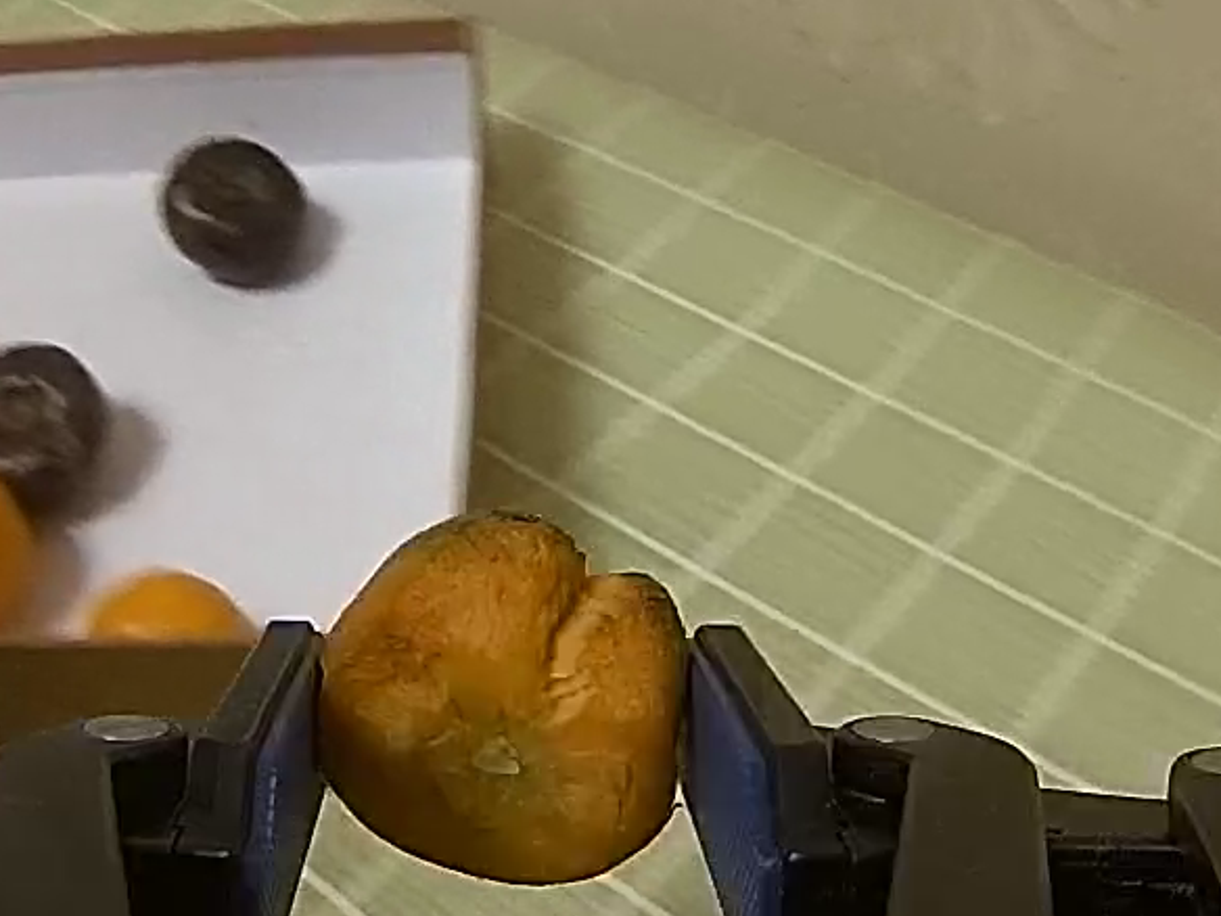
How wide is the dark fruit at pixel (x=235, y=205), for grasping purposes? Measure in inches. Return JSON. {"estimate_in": 1.6}
